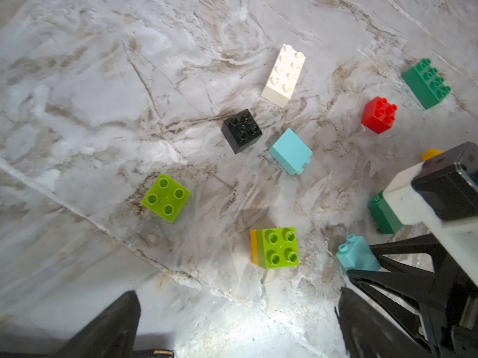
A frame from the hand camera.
Would the green brick at x=167, y=197 sit on the right once the photo is rotated through 180 degrees?
yes

After giving the photo a quarter turn to the left, is the gripper below or above the light blue brick at x=290, y=151?
below

If you trim the photo inward from its right edge, which gets cut off first, the light blue brick at x=290, y=151 or the green brick at x=167, y=197?
the light blue brick

Turn the image a quarter turn anticlockwise: which of the light blue brick at x=290, y=151 or the lime lego brick at x=274, y=242 is then nearer the right-hand edge?
the lime lego brick

